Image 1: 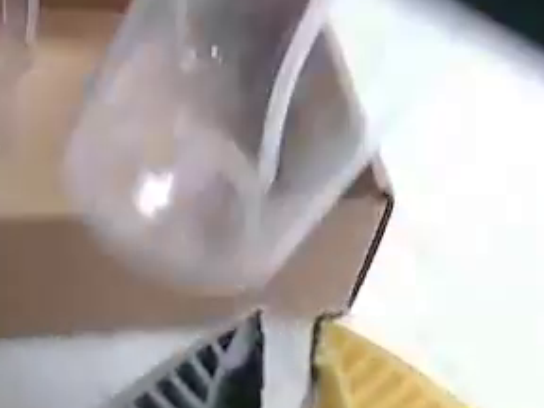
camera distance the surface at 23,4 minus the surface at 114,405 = 19.1 centimetres
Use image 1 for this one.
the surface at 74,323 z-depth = 22.9 centimetres
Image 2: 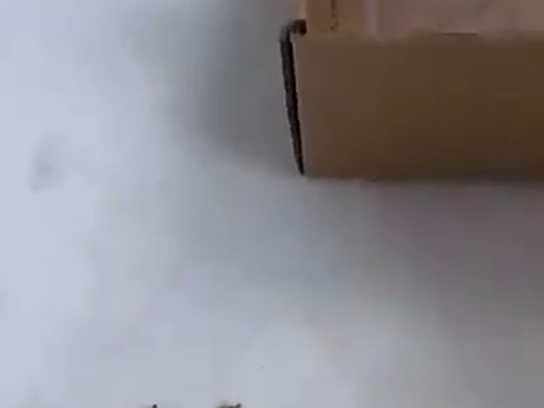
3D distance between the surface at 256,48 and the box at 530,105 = 9.0 centimetres
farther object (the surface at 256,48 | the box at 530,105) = The surface at 256,48
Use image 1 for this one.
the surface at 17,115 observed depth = 28.2 centimetres
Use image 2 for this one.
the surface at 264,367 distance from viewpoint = 18.0 centimetres
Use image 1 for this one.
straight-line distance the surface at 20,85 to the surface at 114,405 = 20.7 centimetres
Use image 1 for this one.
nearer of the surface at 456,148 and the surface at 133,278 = The surface at 133,278
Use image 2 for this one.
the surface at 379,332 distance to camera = 18.4 centimetres
